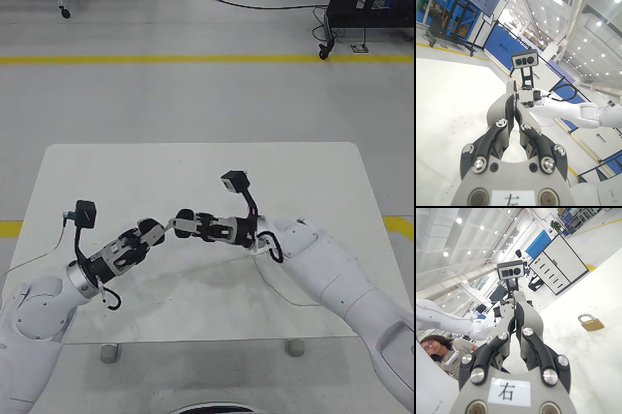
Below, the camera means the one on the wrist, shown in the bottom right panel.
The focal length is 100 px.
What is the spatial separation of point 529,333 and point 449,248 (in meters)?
4.77

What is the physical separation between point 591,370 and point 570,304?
0.916ft

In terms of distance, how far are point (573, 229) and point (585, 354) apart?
621.5 cm

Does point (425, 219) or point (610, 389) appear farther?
point (425, 219)

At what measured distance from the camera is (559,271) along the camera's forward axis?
186.8cm

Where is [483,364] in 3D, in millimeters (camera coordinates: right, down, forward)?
(-24, 36, 64)

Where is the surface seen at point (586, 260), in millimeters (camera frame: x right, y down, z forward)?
(1435, -1083, 2144)

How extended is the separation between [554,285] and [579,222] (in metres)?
4.61

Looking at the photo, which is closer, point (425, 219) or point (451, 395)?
point (451, 395)

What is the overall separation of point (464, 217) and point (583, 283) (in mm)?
4404

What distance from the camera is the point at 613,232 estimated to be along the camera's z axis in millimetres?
1928

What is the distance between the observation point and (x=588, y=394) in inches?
7.72

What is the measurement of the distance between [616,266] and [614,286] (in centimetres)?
10.6

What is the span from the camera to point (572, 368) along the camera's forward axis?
0.855 ft

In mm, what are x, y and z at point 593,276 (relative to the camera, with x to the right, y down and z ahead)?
(320, -147, 438)

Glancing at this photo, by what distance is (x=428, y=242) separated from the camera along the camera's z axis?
8.298ft

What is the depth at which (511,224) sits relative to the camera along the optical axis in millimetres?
5152

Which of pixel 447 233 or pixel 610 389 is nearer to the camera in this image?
pixel 610 389

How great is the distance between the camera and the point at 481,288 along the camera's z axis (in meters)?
5.18

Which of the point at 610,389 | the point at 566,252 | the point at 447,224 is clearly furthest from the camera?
the point at 447,224

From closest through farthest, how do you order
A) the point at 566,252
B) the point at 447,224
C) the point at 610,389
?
the point at 610,389 → the point at 566,252 → the point at 447,224

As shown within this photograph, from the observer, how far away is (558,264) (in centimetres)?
179.8

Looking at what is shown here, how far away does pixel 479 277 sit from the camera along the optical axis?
511.2cm
